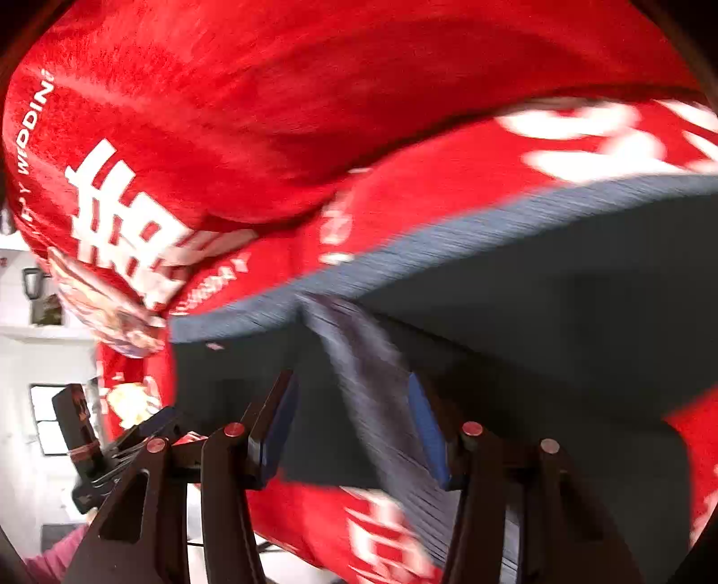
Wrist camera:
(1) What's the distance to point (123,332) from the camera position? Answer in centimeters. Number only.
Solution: 46.5
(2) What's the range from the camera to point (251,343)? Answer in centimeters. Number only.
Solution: 29.7
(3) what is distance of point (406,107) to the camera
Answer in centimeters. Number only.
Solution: 15.8
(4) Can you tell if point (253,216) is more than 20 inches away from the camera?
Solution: no
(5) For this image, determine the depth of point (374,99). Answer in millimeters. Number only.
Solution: 150
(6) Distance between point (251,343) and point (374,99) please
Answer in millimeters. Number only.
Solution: 270
